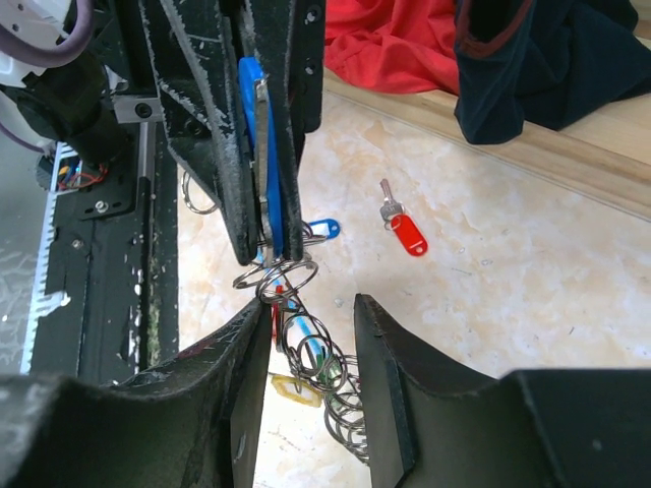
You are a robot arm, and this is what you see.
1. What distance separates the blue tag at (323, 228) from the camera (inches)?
16.4 in
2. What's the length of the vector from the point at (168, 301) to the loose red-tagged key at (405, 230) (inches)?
10.2 in
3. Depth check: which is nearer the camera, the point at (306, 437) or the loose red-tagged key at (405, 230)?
The point at (306, 437)
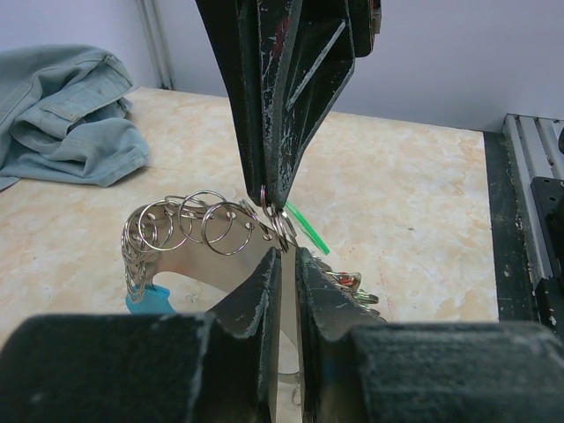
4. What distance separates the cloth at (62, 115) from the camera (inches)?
18.9 in
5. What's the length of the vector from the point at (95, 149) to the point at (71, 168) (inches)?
1.8 in
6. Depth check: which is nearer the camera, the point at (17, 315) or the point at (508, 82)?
The point at (17, 315)
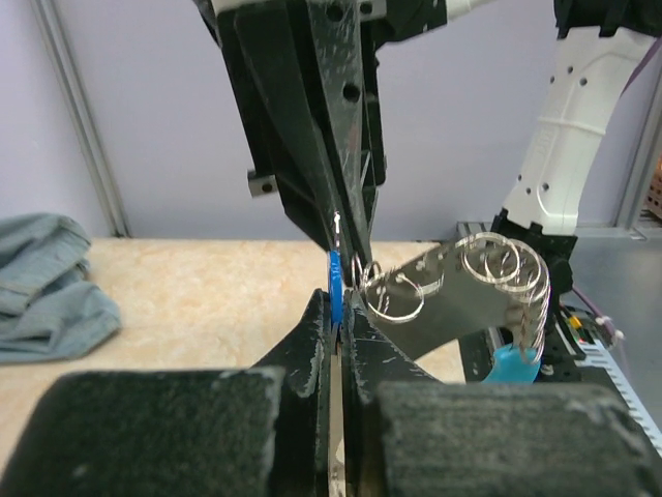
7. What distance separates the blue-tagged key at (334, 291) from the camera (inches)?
4.9 in
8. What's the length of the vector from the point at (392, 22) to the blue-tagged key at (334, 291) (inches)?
8.7 in
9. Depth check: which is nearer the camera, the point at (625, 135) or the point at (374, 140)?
The point at (374, 140)
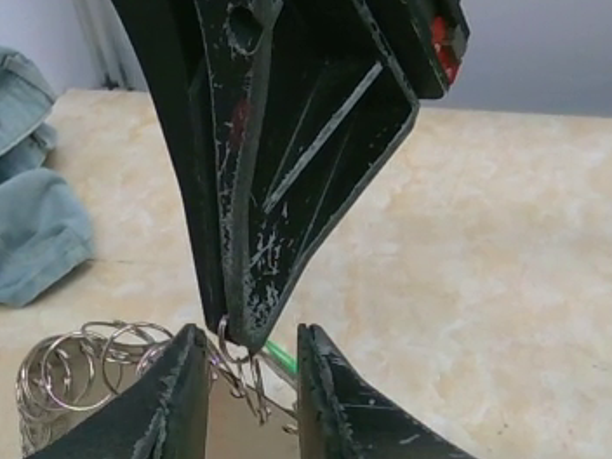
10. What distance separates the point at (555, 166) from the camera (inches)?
21.3 in
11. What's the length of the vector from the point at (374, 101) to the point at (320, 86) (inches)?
0.8 in
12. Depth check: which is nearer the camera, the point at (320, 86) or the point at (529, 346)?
The point at (320, 86)
